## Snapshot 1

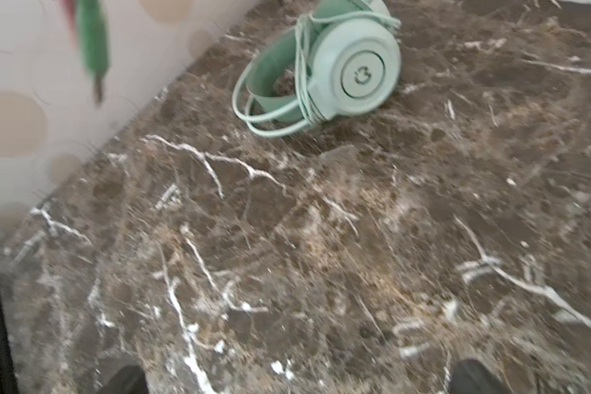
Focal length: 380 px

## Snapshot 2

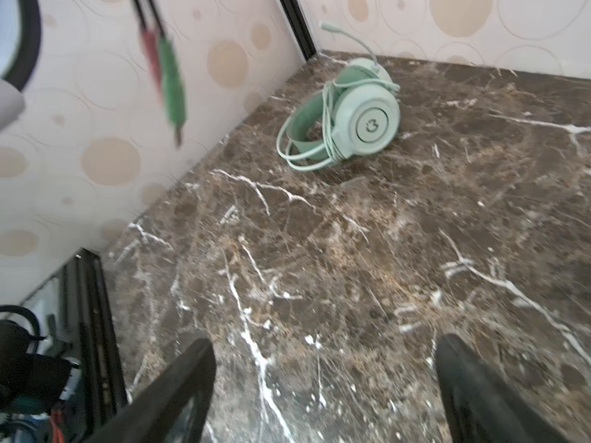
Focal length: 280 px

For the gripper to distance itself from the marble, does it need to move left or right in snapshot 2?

left

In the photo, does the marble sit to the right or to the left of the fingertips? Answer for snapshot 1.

right

